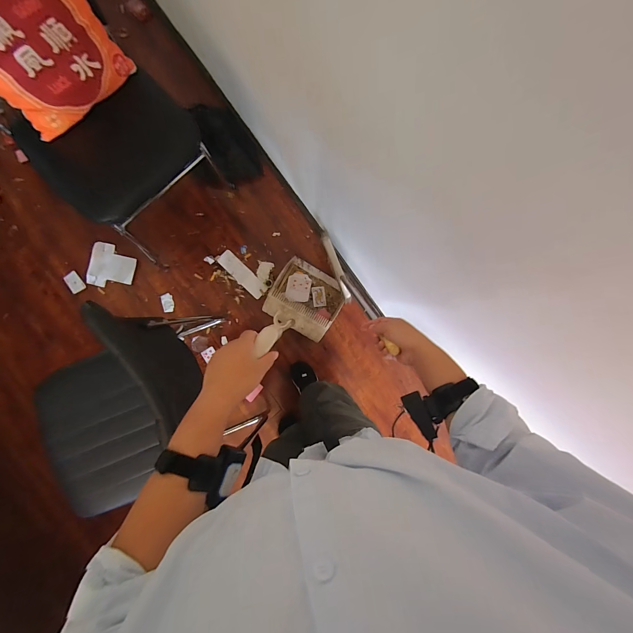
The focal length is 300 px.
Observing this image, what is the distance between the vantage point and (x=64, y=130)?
2.636ft

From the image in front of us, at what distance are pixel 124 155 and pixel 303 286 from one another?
28.20 inches

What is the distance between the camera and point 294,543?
20.5 cm

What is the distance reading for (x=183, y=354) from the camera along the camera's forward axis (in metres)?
0.81

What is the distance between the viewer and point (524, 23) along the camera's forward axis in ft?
1.44

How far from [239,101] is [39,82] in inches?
23.98

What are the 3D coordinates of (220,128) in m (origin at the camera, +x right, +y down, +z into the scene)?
(-0.378, -0.739, 1.171)

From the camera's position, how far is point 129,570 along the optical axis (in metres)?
0.26

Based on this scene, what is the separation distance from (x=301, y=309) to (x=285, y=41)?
2.547 feet

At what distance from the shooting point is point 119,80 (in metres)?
0.81

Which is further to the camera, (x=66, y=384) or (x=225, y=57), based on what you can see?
(x=225, y=57)

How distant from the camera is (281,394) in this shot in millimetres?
1284

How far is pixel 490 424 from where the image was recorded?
0.35 m

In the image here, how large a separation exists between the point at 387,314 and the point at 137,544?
1009 mm

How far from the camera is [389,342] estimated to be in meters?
0.48

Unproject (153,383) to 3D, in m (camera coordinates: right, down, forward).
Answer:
(-0.375, 0.154, 0.685)

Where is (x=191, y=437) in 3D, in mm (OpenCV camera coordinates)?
(-142, 138, 339)

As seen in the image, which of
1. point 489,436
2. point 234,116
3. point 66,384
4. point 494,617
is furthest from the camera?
point 234,116

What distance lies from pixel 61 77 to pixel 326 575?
1105 mm

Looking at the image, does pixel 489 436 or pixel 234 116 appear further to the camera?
pixel 234 116

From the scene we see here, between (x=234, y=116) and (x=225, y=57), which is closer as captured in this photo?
(x=225, y=57)

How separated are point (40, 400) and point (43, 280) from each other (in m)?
0.63

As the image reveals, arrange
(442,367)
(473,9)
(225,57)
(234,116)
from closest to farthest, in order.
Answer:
1. (442,367)
2. (473,9)
3. (225,57)
4. (234,116)
